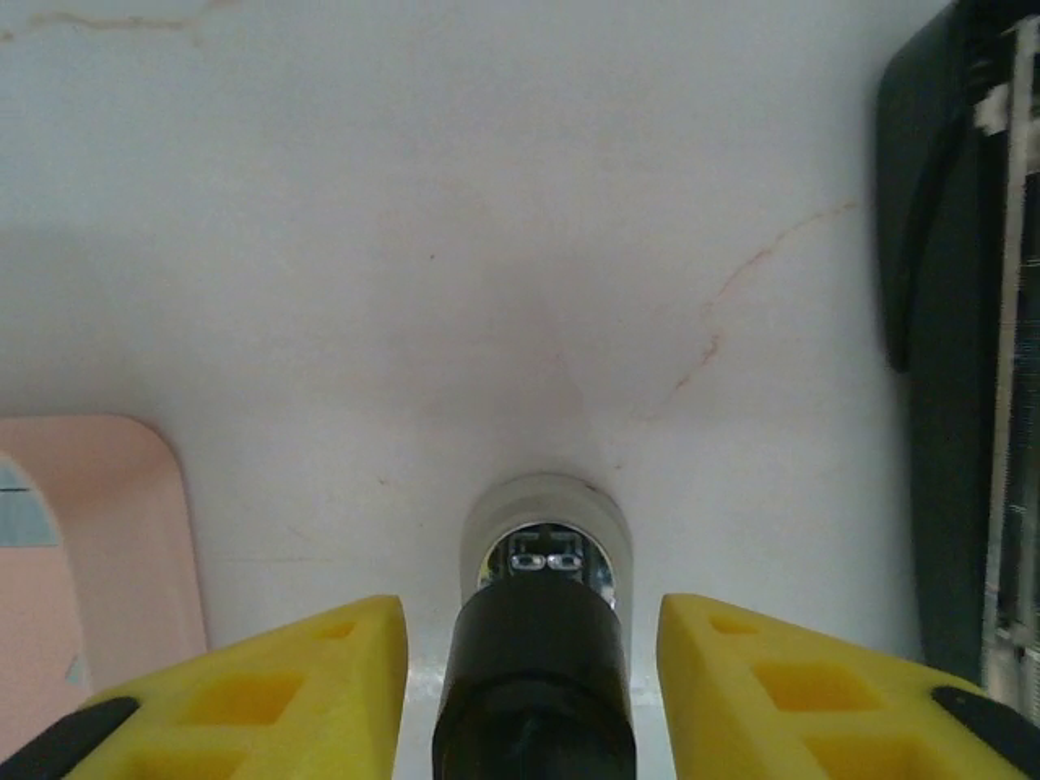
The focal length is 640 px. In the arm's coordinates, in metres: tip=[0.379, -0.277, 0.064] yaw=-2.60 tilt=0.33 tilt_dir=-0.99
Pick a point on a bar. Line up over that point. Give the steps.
Bar: at (537, 650)
Where the gripper would land: (531, 626)
Offset right in the image ≈ 0.001 m
Offset up in the image ≈ 0.005 m (as if seen from straight overhead; perspective puts the point's pixel below the landing spot)
Image right, in the arm's axes = (cos(yaw), sin(yaw)) = (cos(-2.60), sin(-2.60)) = (-0.857, -0.516)
Image up, in the arm's axes = (-sin(yaw), cos(yaw)) = (0.516, -0.857)
Move = offset right * image right + offset up * image up = 0.001 * (-0.857, -0.516) + 0.005 * (0.516, -0.857) = (0.002, -0.005) m
New position = tip + move = (0.379, -0.277) + (0.002, -0.005) = (0.381, -0.282) m
Length of the move = sqrt(0.002^2 + (-0.005)^2) = 0.005 m
Already lined up (within 0.02 m)? 0.005 < 0.02, so yes
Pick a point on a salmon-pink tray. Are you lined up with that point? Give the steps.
Salmon-pink tray: at (98, 537)
Where the gripper would land: (531, 626)
Offset right in the image ≈ -0.074 m
Offset up in the image ≈ 0.009 m
Image right, in the arm's axes = (cos(yaw), sin(yaw)) = (cos(-2.60), sin(-2.60)) = (-0.857, -0.516)
Image up, in the arm's axes = (-sin(yaw), cos(yaw)) = (0.516, -0.857)
Move = offset right * image right + offset up * image up = -0.074 * (-0.857, -0.516) + 0.009 * (0.516, -0.857) = (0.068, 0.030) m
New position = tip + move = (0.379, -0.277) + (0.068, 0.030) = (0.447, -0.247) m
Length of the move = sqrt(0.068^2 + 0.030^2) = 0.074 m
Lined up (within 0.02 m)? 0.074 >= 0.02, so no
